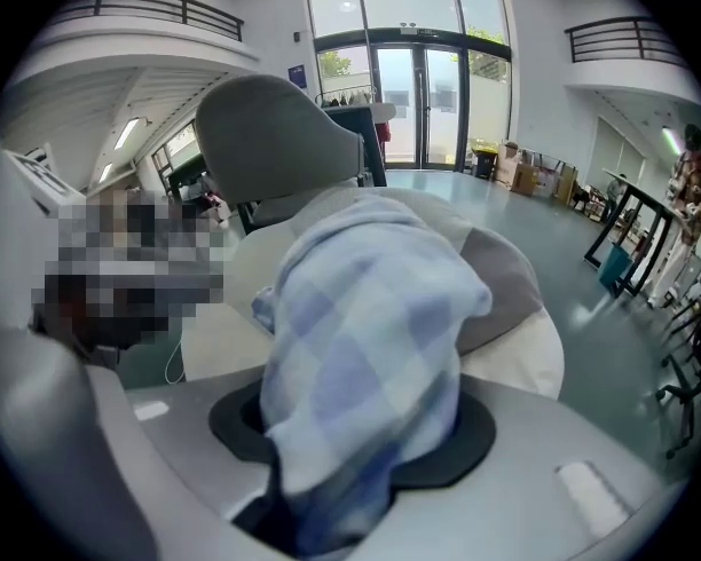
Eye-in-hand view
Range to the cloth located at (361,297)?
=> Along the camera's viewing axis, the cloth located at (361,297) is 0.08 metres out.
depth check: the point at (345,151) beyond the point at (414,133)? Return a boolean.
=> False
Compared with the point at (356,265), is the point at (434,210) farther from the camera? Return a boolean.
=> True
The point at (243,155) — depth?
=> In this image, the depth of the point at (243,155) is roughly 0.29 metres.
